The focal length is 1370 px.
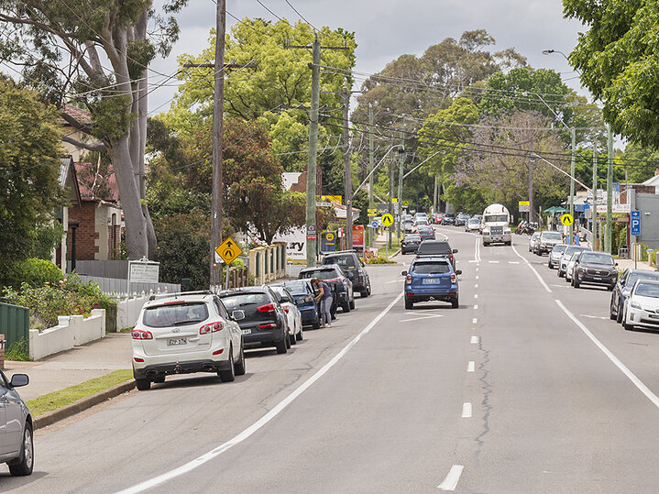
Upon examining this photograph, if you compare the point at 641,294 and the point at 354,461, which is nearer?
the point at 354,461

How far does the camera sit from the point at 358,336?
125 ft

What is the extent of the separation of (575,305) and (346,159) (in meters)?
19.3

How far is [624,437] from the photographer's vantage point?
1803cm

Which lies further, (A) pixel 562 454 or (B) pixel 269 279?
(B) pixel 269 279

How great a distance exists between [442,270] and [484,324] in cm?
786

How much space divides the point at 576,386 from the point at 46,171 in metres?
19.1

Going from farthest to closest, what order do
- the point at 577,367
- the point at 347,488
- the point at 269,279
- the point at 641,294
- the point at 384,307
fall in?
the point at 269,279, the point at 384,307, the point at 641,294, the point at 577,367, the point at 347,488

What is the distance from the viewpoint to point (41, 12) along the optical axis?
45882 millimetres

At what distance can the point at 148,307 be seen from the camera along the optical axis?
26.7 meters

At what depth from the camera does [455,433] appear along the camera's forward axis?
18673 millimetres

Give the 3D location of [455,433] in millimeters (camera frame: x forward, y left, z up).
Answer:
(18580, -1703, -2538)

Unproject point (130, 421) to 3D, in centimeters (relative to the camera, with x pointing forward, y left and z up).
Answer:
(2160, 307, -270)

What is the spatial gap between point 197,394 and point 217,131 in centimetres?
1507

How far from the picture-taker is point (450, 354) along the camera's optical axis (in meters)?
31.4

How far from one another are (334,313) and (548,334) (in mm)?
11787

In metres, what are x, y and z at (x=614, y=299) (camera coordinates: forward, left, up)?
(44.77, -9.39, -1.72)

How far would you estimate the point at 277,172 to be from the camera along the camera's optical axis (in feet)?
212

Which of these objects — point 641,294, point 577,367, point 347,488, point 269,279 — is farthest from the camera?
point 269,279

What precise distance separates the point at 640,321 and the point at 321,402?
19.5 m

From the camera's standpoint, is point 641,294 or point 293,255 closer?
point 641,294

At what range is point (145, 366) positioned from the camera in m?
26.4

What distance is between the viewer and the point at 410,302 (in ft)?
159
